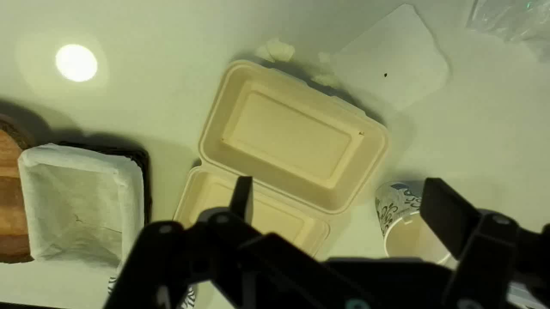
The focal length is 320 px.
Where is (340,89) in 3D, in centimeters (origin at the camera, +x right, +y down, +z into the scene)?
(8.9, -9.3, 44.3)

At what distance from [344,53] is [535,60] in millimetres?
249

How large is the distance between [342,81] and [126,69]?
1.006 ft

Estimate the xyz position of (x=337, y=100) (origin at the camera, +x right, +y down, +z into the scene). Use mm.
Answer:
(78, -71, 403)

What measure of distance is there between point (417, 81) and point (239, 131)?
260 mm

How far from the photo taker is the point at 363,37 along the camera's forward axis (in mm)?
417

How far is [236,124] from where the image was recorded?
466 millimetres

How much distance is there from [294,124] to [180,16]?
21.2 cm

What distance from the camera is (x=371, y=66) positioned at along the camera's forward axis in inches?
16.89

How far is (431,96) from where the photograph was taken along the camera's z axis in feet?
1.441

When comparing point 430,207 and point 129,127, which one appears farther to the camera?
point 129,127

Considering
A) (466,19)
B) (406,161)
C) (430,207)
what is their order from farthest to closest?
(406,161)
(466,19)
(430,207)

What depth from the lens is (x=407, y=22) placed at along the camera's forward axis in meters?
0.407

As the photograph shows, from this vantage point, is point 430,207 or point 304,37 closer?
point 430,207

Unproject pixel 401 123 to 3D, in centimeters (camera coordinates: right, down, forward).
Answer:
(18.1, -4.7, 45.6)

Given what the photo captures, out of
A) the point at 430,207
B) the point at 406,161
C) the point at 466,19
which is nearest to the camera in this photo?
the point at 430,207

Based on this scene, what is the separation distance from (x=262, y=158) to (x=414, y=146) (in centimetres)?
22.6

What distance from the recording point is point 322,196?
0.476m

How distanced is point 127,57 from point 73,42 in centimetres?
7.7

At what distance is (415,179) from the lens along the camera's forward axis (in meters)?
0.486

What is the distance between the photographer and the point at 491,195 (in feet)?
1.603

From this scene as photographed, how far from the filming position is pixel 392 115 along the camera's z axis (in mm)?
452
